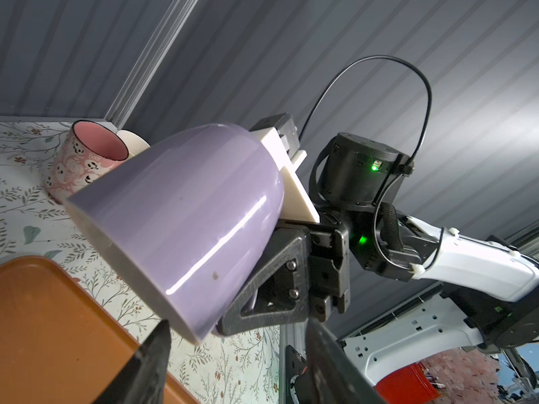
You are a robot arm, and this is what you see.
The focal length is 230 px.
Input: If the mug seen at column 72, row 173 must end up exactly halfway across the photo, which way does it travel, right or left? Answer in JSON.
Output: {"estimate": "right"}
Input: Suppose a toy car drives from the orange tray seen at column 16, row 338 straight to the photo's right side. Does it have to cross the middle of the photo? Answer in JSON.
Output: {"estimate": "yes"}
